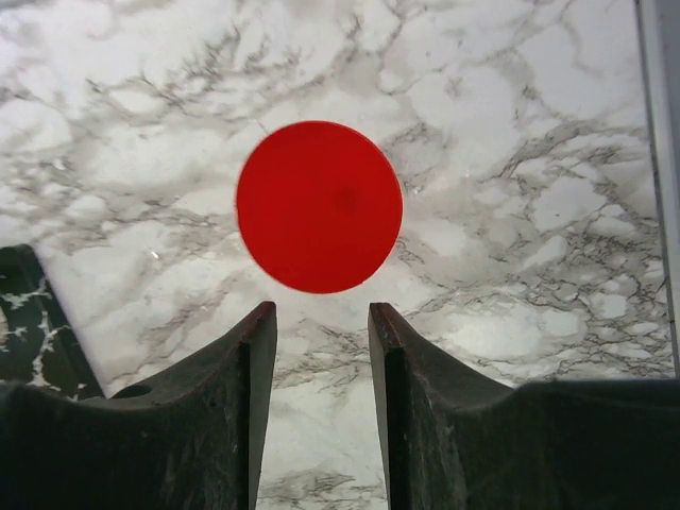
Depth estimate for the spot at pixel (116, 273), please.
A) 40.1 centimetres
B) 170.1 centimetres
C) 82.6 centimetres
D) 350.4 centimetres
A) 40.1 centimetres
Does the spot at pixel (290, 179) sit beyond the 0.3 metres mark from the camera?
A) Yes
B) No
B) No
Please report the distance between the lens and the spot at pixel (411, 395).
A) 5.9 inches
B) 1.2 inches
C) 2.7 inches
C) 2.7 inches
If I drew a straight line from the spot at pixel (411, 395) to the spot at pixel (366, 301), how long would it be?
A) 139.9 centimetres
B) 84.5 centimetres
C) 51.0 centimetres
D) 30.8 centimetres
D) 30.8 centimetres
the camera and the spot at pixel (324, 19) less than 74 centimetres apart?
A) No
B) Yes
B) Yes
